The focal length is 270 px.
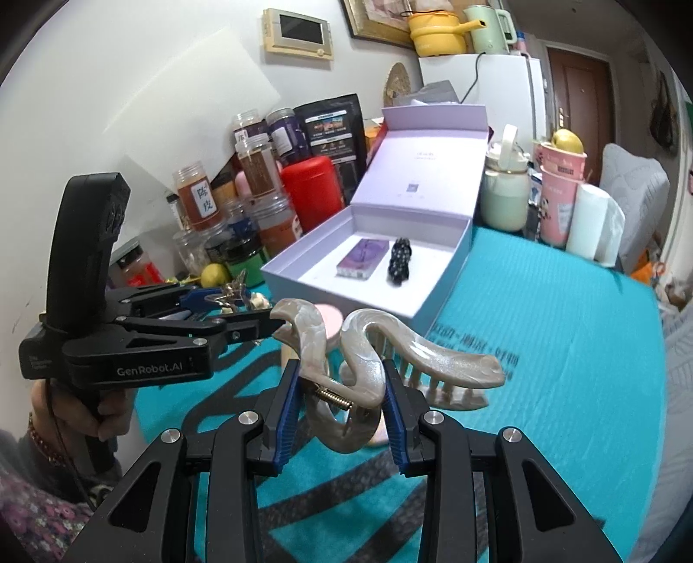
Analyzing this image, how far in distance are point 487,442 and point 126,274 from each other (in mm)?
544

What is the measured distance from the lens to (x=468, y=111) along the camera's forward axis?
0.371 metres

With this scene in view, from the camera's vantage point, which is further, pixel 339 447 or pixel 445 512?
pixel 339 447

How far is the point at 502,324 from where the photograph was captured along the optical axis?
0.264 meters

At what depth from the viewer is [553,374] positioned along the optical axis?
0.645ft

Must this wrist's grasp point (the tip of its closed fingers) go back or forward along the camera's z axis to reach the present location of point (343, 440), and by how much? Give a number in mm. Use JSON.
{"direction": "back", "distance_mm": 23}

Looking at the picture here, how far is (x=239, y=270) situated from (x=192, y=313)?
0.707 feet

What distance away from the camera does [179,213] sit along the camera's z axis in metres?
0.432

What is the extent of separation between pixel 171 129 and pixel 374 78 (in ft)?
2.486

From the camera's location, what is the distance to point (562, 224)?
32.8 centimetres

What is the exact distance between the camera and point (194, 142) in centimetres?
38.3

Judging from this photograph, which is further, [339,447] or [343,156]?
[343,156]

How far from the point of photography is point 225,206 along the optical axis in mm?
443

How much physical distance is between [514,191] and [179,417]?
1.935 ft

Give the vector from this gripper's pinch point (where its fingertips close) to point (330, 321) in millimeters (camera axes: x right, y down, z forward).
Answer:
(-11, -13, 117)

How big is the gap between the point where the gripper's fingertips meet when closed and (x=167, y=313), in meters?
0.145

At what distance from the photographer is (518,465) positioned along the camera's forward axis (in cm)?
4.8

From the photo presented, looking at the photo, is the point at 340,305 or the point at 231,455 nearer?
the point at 231,455

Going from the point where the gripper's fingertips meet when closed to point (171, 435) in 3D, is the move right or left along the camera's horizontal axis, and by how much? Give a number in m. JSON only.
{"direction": "left", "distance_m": 0.051}

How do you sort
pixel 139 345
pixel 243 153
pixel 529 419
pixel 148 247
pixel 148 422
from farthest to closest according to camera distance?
pixel 148 247, pixel 243 153, pixel 148 422, pixel 529 419, pixel 139 345

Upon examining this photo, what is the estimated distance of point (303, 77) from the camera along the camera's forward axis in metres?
0.548

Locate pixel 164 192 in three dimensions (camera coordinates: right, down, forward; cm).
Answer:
(-35.6, -20.8, 42.5)

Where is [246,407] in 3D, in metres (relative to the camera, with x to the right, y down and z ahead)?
(-0.100, 0.118, 0.252)

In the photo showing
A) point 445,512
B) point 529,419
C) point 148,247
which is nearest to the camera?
point 445,512

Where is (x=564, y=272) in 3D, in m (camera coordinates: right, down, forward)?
(0.327, -0.034, 0.288)

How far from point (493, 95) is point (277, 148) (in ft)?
2.849

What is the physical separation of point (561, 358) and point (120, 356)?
0.354 m
